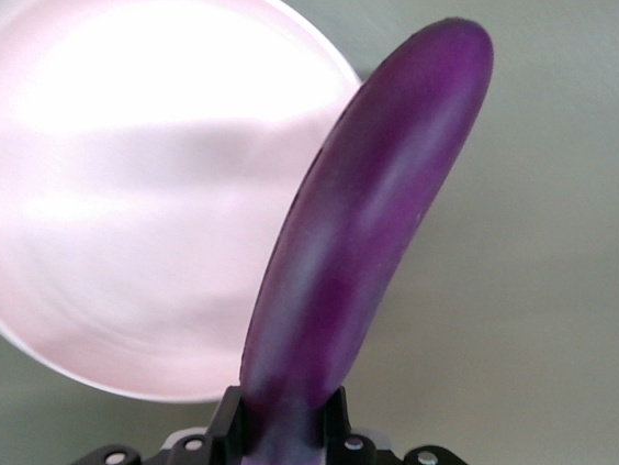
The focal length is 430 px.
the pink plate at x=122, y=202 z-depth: 7.6 in
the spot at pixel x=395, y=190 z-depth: 4.3 in
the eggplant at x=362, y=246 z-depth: 4.5 in
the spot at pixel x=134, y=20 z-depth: 6.7 in
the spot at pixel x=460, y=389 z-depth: 10.3 in
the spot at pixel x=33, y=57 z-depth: 6.5 in
